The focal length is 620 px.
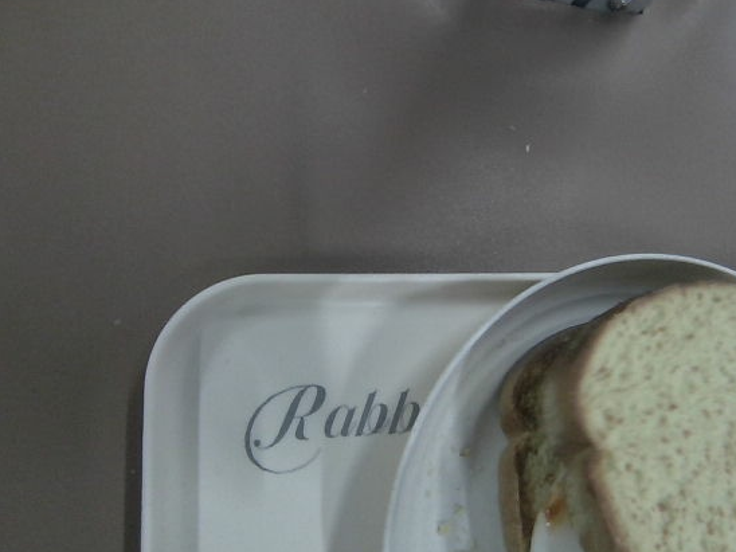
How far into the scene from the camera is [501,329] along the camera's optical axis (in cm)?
21.9

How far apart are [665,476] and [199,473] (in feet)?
0.463

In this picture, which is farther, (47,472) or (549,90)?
(549,90)

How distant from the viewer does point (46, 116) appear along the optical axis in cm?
21.7

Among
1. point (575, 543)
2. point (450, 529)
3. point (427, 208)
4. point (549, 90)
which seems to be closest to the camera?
point (575, 543)

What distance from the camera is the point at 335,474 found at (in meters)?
0.212

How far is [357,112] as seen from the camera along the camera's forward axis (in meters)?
0.243

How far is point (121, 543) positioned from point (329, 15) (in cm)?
20.3

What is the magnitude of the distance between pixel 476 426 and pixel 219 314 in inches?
3.79

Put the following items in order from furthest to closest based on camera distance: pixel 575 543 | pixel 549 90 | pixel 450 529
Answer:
pixel 549 90
pixel 450 529
pixel 575 543

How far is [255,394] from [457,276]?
0.273ft

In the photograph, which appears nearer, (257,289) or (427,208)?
(257,289)

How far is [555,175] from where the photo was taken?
0.841 ft

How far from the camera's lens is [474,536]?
21.2 centimetres

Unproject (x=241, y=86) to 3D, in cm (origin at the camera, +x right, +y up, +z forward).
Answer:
(-4.7, 7.1, 23.4)

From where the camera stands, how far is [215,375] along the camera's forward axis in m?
0.209

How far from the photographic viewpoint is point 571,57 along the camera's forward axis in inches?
10.63

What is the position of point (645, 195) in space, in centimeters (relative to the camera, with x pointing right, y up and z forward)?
(11.9, 3.5, 26.4)

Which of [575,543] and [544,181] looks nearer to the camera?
[575,543]

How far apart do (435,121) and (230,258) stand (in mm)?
98

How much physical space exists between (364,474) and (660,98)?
0.207 m

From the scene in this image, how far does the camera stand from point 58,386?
20.2 centimetres

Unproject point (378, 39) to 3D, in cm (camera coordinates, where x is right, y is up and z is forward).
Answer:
(0.4, 9.5, 25.1)
